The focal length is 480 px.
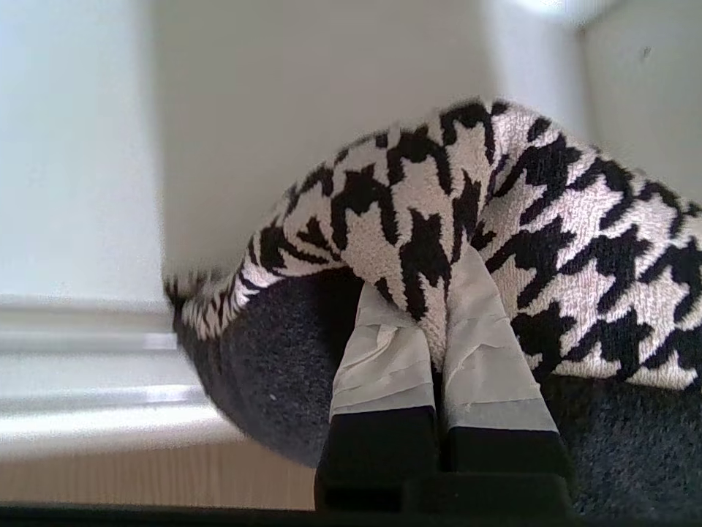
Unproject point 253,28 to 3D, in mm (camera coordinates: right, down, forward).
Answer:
(-98, -239, 491)

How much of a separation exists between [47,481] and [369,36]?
54.4cm

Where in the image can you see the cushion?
[603, 241]

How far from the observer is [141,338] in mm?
398

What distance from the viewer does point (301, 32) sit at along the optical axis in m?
0.515

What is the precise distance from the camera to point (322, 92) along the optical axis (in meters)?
0.512

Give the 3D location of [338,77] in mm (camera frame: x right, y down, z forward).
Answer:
(-13, -201, 522)

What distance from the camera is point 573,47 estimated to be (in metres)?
0.684

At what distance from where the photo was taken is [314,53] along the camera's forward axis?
51.7 centimetres

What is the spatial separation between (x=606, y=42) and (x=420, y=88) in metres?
0.310

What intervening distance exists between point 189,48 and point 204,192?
5.51 inches

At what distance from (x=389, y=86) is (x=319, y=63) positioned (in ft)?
0.274

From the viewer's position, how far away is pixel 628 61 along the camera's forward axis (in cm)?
61.9

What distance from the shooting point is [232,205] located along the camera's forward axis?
44.8 cm

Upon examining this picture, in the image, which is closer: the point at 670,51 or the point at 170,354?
the point at 170,354

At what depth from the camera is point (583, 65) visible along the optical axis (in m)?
0.671
